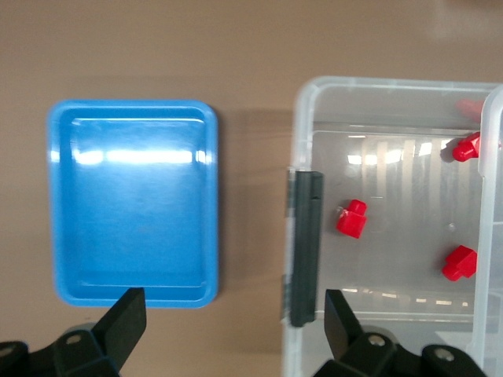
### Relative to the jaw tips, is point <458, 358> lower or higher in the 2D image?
lower

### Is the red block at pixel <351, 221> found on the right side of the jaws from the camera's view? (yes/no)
yes

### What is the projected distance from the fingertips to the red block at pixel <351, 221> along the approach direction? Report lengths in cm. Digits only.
30.8

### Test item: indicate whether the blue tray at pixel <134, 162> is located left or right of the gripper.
left

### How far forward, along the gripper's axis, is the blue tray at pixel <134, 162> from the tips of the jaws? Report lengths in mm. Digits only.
345

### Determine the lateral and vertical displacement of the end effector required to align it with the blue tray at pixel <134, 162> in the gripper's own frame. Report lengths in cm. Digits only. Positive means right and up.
(-18.8, 8.0)

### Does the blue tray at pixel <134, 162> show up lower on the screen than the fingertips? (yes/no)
no

